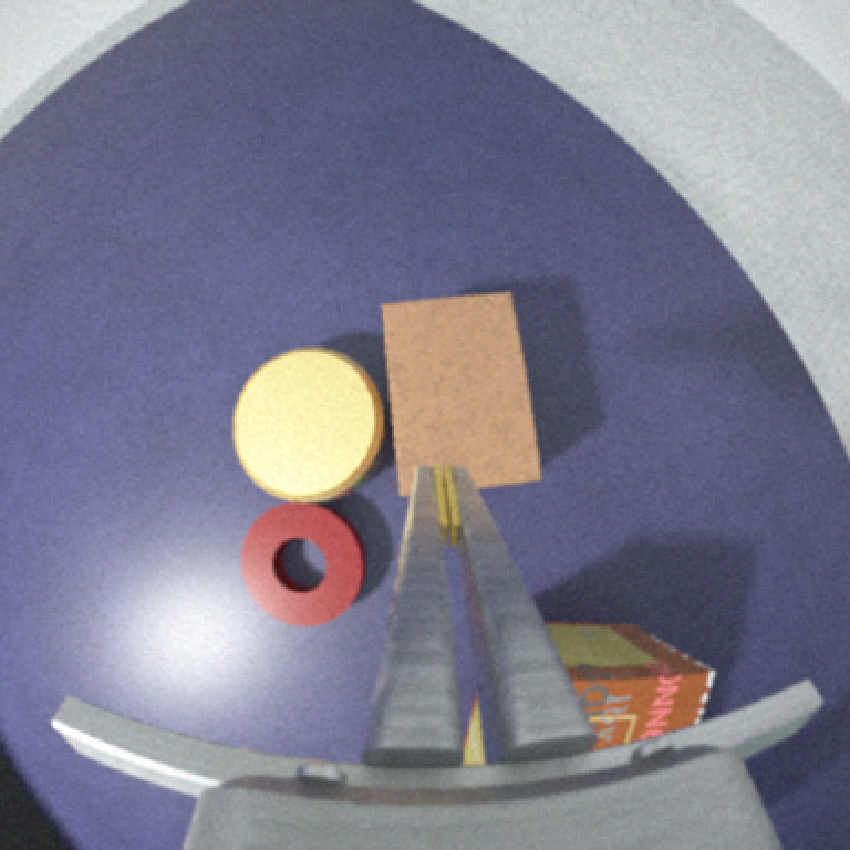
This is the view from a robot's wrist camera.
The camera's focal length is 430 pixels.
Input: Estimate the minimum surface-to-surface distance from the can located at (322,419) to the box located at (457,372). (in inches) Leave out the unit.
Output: 0.3
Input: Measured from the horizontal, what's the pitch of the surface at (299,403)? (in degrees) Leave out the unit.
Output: 0
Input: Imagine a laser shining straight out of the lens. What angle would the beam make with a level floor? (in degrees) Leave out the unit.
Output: 80
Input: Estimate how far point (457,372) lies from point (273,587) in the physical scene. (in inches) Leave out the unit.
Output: 6.1
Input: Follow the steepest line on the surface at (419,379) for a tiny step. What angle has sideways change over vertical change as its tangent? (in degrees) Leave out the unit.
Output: 90
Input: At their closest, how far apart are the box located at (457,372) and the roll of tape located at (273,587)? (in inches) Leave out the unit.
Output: 1.4
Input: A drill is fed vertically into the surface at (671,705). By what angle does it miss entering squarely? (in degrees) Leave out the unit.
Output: 0
